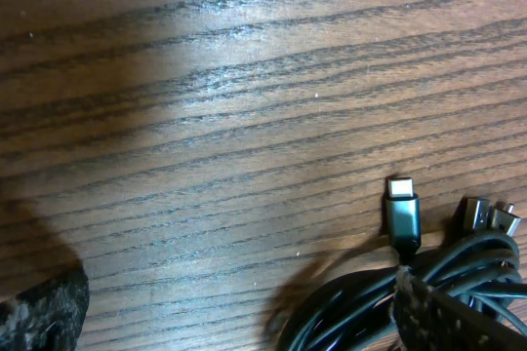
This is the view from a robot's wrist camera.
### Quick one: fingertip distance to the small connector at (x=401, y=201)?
69 millimetres

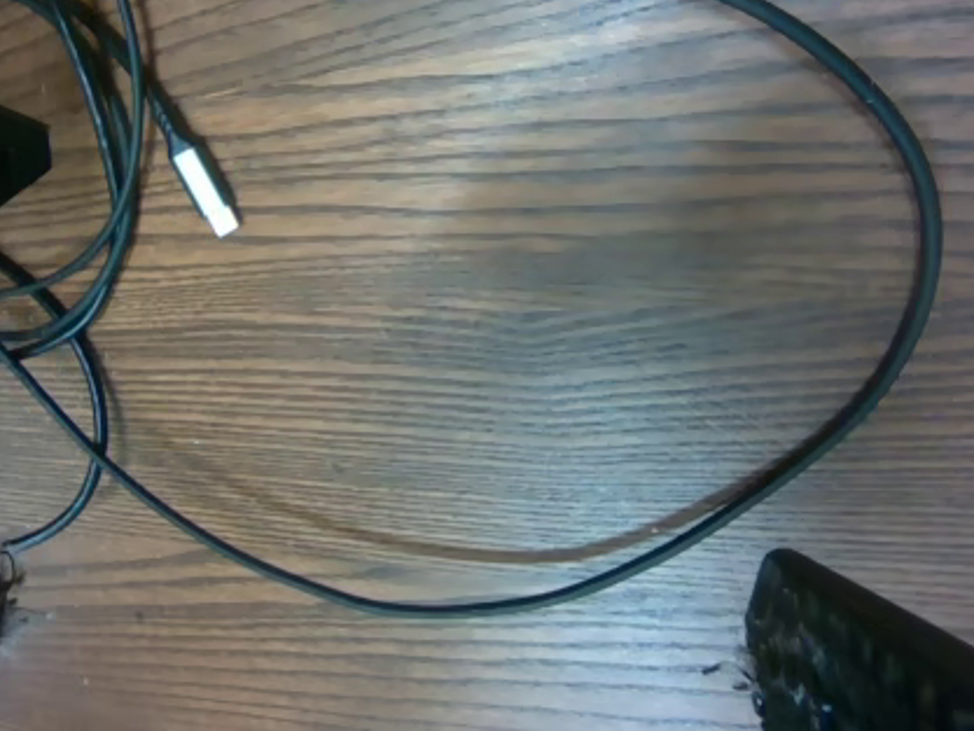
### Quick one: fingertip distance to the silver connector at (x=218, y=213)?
165 millimetres

